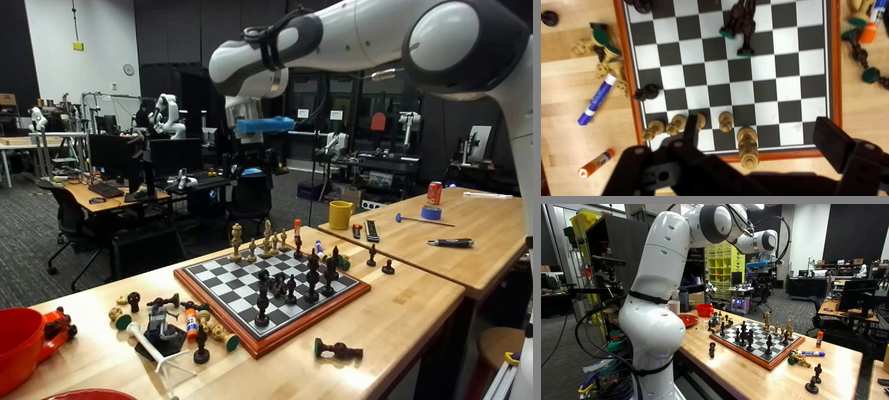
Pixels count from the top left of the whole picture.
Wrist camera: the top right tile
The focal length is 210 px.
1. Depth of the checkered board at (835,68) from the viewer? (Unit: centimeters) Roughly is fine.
35 cm.
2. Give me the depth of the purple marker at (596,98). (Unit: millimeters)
401 mm.
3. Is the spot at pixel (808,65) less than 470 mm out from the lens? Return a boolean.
True
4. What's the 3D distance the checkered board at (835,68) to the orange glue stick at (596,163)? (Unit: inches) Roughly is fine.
18 in.
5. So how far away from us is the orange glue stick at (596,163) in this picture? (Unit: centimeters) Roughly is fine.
38 cm.
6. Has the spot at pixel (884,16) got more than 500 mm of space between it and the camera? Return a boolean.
False
